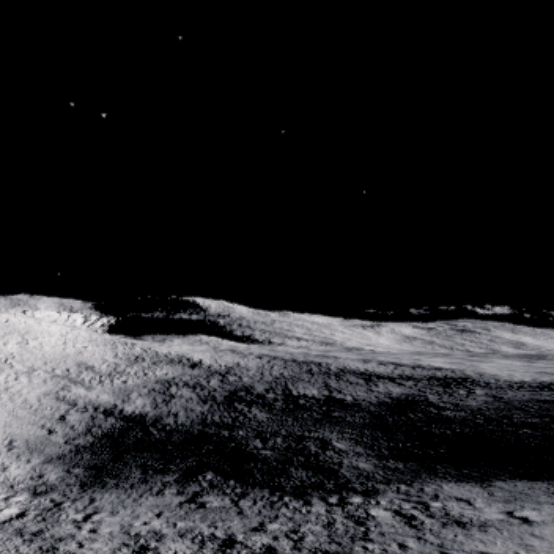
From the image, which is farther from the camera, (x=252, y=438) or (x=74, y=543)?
(x=252, y=438)

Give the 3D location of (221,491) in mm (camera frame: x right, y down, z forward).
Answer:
(-3655, 14211, 30941)

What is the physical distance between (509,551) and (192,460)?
2905cm

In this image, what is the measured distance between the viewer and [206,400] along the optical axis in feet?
202

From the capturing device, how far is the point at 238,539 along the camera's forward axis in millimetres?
20512

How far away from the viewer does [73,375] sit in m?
68.4

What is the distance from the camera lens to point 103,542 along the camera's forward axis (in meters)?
21.4

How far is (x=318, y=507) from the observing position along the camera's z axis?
25.5 m

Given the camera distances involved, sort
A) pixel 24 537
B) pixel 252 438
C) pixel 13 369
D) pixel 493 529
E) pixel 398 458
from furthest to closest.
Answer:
pixel 13 369 > pixel 252 438 > pixel 398 458 > pixel 24 537 > pixel 493 529

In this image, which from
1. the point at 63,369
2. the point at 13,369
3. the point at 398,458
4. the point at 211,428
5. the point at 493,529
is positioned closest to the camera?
the point at 493,529

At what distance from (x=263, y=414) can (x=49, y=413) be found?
925 inches

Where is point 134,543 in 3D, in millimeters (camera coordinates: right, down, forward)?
(-6367, 11995, 20778)

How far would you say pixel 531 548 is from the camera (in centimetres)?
1580

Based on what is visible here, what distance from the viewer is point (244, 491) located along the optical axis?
30.5 m

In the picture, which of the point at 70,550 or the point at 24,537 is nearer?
the point at 70,550

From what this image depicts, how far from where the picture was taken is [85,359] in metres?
77.4

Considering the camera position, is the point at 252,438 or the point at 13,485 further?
the point at 252,438

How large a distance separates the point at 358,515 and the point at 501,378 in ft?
185

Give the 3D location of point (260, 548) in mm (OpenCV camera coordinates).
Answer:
(-676, 11102, 18800)

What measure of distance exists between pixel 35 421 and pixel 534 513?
48176 millimetres

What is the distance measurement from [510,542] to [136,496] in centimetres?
2361

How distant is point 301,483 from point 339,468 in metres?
4.22

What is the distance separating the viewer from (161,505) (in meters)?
28.5
